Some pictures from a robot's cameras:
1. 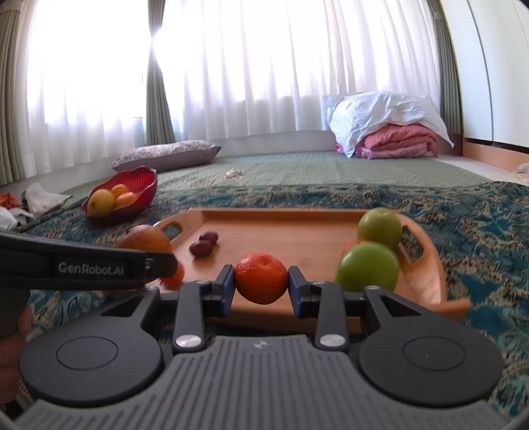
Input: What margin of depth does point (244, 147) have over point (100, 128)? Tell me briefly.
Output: That's about 0.52 m.
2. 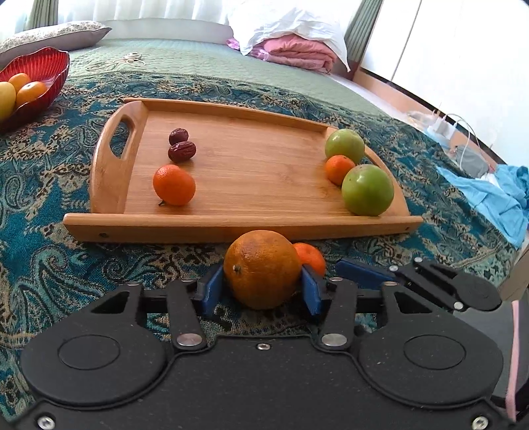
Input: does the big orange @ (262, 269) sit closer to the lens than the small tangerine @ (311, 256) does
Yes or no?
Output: Yes
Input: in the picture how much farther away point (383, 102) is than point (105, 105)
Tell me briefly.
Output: 0.93 m.
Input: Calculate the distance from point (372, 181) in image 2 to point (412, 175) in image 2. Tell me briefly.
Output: 0.30 m or so.
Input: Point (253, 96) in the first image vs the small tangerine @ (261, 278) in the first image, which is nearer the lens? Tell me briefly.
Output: Closer: the small tangerine @ (261, 278) in the first image
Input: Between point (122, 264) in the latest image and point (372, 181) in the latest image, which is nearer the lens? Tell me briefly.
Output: point (122, 264) in the latest image
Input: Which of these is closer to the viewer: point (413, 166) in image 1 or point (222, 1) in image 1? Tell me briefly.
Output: Point (413, 166) in image 1.
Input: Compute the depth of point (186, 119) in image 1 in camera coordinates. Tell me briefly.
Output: Its depth is about 1.77 m.
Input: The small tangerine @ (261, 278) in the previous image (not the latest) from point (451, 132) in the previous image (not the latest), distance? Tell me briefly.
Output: Roughly 1.83 m.
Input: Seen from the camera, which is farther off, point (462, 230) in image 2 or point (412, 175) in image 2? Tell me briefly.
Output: Point (412, 175) in image 2 is more distant.
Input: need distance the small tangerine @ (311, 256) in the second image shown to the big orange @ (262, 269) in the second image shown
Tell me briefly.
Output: Around 0.06 m, point to point.
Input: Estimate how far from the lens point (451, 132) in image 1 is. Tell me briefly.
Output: I'd estimate 1.27 m.
